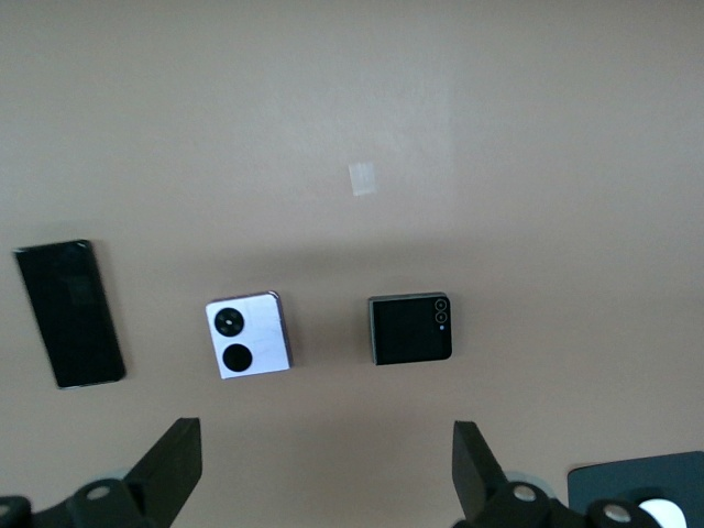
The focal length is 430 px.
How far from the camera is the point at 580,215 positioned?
435 millimetres

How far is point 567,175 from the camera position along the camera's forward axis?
1.401 feet

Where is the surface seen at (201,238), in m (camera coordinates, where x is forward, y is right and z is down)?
(0.438, -0.158, -0.032)

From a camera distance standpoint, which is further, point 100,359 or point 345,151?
point 100,359

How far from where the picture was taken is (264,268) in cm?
44.5

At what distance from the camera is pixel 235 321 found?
0.44 meters

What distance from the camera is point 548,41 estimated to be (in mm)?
403

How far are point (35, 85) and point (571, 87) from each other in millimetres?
518

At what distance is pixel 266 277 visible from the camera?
44.7 centimetres

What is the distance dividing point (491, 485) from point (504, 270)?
35.8 cm

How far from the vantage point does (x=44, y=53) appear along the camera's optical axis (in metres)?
0.40

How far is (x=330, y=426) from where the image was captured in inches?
18.88

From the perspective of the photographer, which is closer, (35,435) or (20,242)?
(20,242)

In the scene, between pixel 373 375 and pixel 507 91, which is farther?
pixel 373 375

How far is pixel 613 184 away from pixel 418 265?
0.699 ft

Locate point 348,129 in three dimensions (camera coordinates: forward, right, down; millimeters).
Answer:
(418, -7, -137)

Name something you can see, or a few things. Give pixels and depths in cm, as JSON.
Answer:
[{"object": "small square black flip phone", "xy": [410, 329], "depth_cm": 44.2}, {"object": "long black slab", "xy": [68, 314], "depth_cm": 44.2}]

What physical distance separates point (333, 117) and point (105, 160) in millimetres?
232
